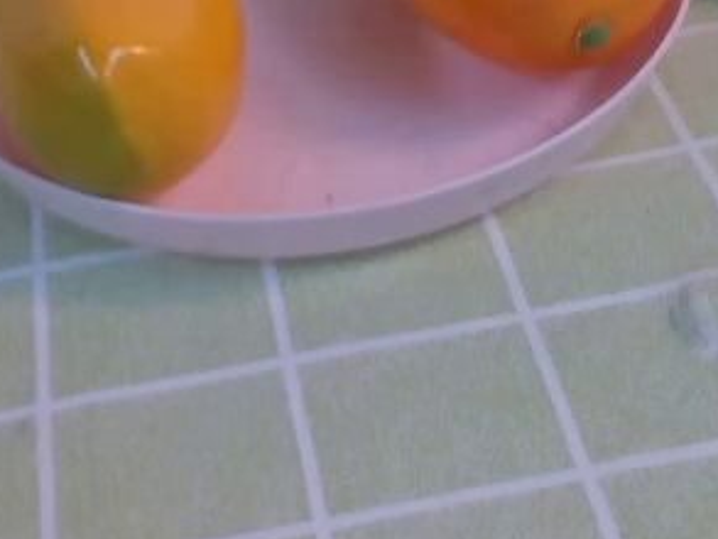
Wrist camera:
Which lies at the greater depth: the surface at [13, 57] or the surface at [327, 116]? Answer in JSON. Answer: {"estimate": "surface at [327, 116]"}
i need the depth for the surface at [640, 405]
In mm, please. Answer in JSON. Answer: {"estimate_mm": 290}
What's the depth of the surface at [697, 339] in this frame, in mm? Answer in JSON. Answer: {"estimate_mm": 301}
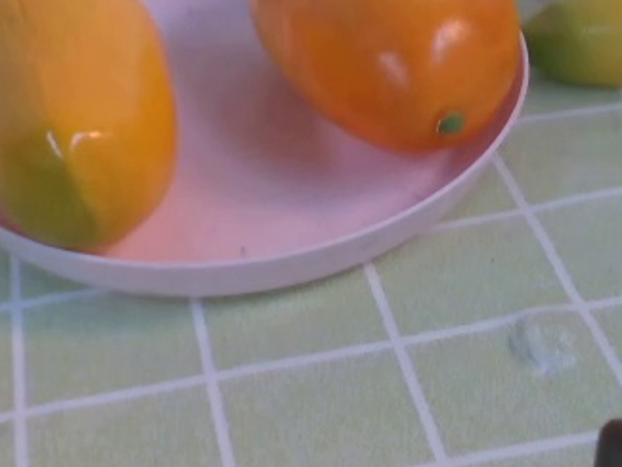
i need the depth for the surface at [23, 270]
In mm, please. Answer in JSON. Answer: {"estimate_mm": 339}
What's the depth of the surface at [368, 224] in this frame, in mm? Answer in JSON. Answer: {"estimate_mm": 342}
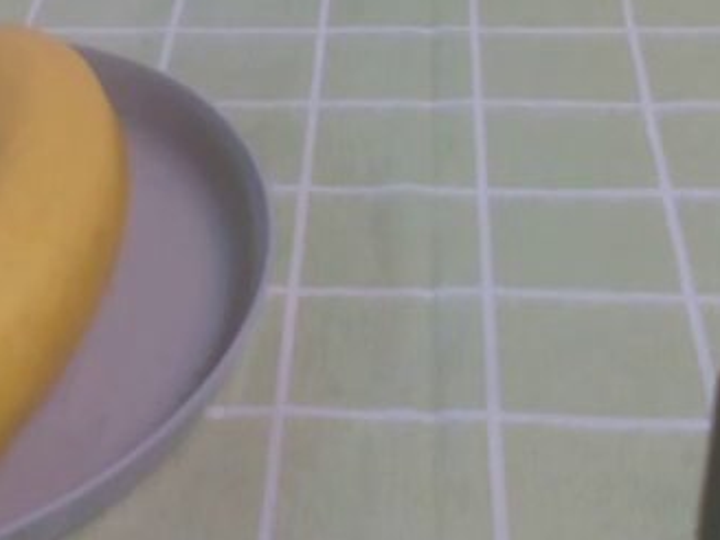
i need the depth for the surface at [545, 367]
In mm, please. Answer in JSON. Answer: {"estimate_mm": 322}
What's the depth of the surface at [549, 284] in this frame, in mm? Answer in JSON. Answer: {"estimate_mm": 344}
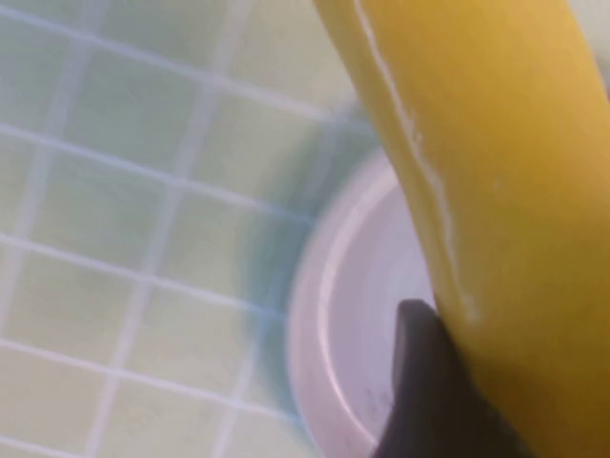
i need the depth for the surface at [217, 371]
In mm, please. Answer in JSON. Answer: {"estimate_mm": 236}
What's the depth of the surface at [80, 107] in this frame, in mm? Answer in JSON. Answer: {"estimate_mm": 222}
